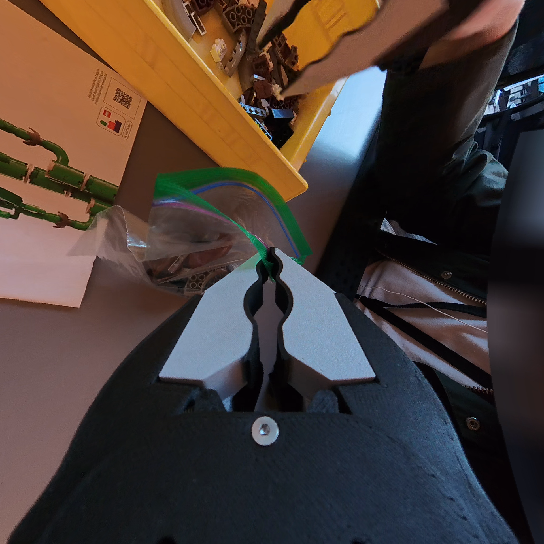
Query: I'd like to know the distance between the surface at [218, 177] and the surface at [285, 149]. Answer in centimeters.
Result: 17.4 cm
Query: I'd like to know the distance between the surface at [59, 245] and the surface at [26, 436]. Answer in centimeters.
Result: 15.1 cm
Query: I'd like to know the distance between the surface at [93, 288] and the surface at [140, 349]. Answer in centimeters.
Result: 16.4 cm
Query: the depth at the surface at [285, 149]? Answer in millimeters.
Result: 271 mm
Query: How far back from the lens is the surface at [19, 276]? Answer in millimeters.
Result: 167 mm
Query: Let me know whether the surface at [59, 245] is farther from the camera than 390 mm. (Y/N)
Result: N
